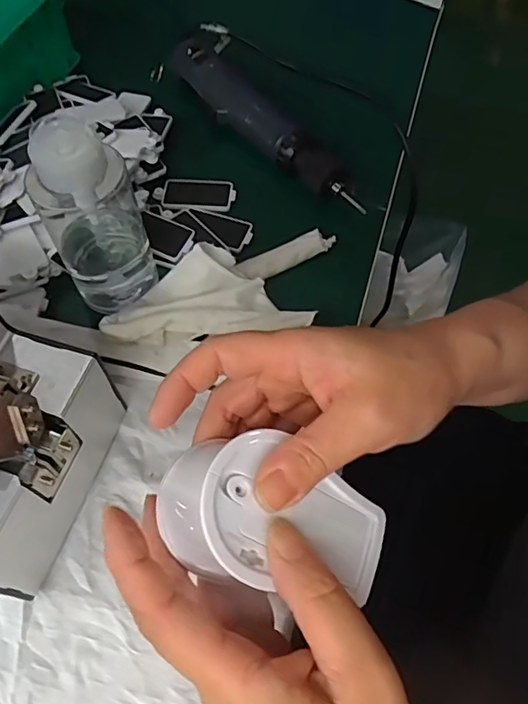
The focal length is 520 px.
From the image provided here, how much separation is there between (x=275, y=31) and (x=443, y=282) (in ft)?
1.55

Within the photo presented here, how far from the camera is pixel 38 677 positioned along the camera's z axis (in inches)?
11.16

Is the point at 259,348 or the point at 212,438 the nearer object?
the point at 259,348

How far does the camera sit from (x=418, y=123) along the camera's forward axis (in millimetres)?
1726

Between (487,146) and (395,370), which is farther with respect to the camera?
(487,146)

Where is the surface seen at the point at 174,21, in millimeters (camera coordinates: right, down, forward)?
(-122, -451, 713)

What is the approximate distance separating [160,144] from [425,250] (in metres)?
0.61

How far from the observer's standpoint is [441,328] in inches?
9.95

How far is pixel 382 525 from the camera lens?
0.24m

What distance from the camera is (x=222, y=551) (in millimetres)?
204

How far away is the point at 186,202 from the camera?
451 mm

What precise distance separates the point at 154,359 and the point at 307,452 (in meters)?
0.18

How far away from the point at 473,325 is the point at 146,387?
0.721ft

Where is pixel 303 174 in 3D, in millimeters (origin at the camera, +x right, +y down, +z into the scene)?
(34, -151, 446)

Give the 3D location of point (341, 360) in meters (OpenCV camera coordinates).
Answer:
(0.034, 0.004, 0.229)

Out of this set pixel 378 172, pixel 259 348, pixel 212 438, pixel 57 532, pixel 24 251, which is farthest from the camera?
pixel 378 172

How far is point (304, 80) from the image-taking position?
0.51 m

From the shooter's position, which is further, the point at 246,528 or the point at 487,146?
the point at 487,146

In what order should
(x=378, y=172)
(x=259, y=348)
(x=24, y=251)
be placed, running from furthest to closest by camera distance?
(x=378, y=172) > (x=24, y=251) > (x=259, y=348)

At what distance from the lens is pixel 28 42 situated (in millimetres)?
488

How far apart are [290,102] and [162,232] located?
0.587 feet

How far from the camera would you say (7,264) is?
0.39 meters

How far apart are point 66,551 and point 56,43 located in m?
0.48
